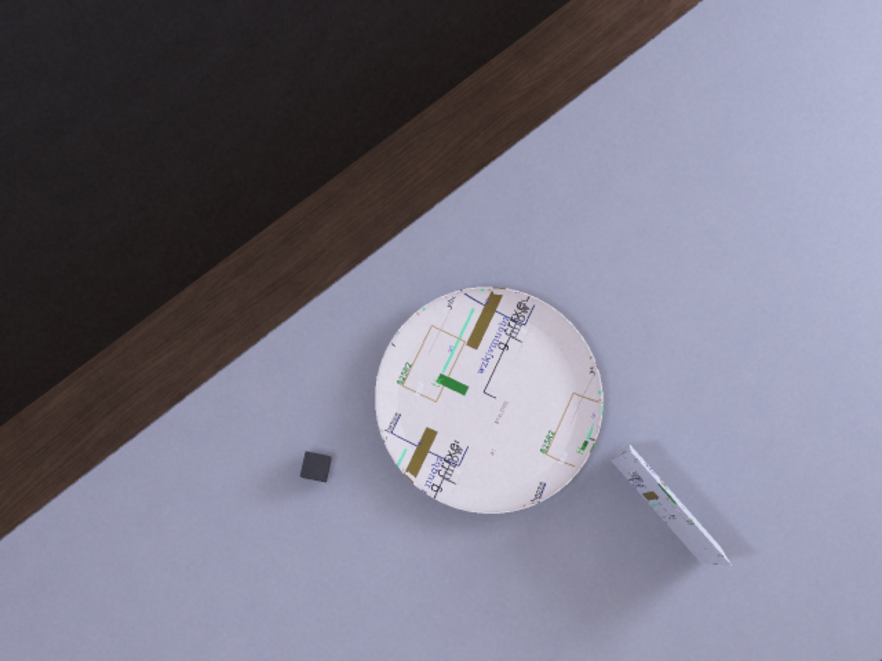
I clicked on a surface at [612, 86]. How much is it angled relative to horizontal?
0°.
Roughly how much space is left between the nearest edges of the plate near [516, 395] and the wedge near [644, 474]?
2.3 cm.
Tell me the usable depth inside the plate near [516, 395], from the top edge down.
1.7 cm.
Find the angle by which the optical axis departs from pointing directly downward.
12°.
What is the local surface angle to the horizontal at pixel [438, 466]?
1°.
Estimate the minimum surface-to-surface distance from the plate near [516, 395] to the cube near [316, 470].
5.2 cm.
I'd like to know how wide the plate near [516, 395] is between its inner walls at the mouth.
21.7 cm.
